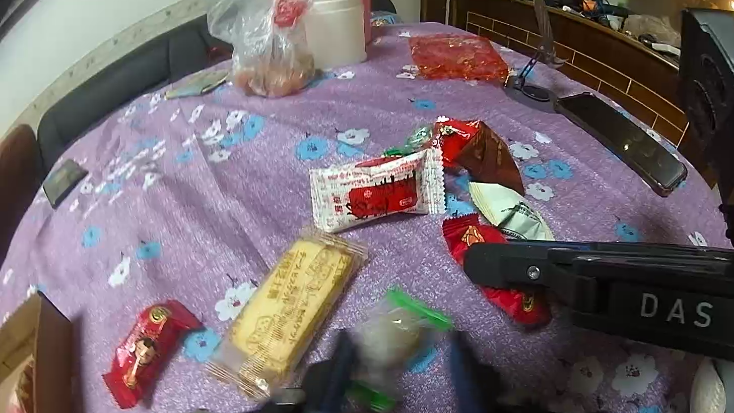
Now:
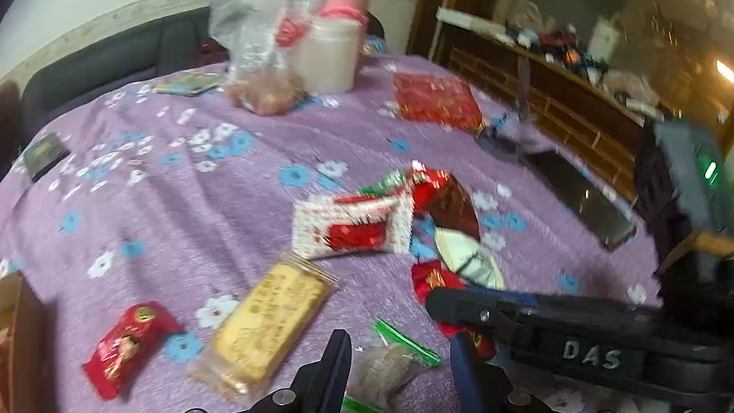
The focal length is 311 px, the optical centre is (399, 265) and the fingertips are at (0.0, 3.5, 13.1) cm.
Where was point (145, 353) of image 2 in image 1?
[165, 355]
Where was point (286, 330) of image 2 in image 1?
[309, 314]
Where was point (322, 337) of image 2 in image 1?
[352, 317]
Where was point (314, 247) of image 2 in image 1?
[336, 218]
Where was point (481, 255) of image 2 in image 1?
[525, 207]
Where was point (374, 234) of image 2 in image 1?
[403, 195]
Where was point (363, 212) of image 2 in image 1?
[387, 171]
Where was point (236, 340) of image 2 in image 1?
[254, 331]
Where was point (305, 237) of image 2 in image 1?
[325, 208]
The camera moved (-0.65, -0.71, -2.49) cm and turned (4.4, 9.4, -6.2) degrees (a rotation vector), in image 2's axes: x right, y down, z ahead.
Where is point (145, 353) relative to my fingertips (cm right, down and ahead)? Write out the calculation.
Same point in image 1: (165, 355)
Lens distortion: noticeable, but triangulation still works here
Without the rotation = (165, 355) rotated by (-4.4, -9.4, 6.2) degrees = (53, 365)
Disparity in x = 53 - 145 = -92 px
Pixels from centre = 53 - 399 = -346 px
Depth = (focal length * move right - pixels from centre * move ahead) / disparity = (311 * (-0.65) - (-346) * (-2.49)) / (-92) = (-202.15 - 861.54) / (-92) = -1063.69 / (-92) = 11.6 cm
Right of the camera: about -13.1 cm
Down from the camera: about 4.5 cm
Offset = (right, down, depth) - fingertips = (-13.1, 4.5, 11.6) - (0.0, 3.5, 13.1) = (-13.1, 1.0, -1.5) cm
Between the fingers? no
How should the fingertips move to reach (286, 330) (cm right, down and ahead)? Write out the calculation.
Same point in image 1: (309, 314)
Lens distortion: too large to triangulate
Depth: about 14.8 cm
Right of the camera: about -5.7 cm
Down from the camera: about 3.3 cm
Offset = (right, down, depth) - fingertips = (-5.7, 3.3, 14.8) - (0.0, 3.5, 13.1) = (-5.7, -0.2, 1.7) cm
Between the fingers? no
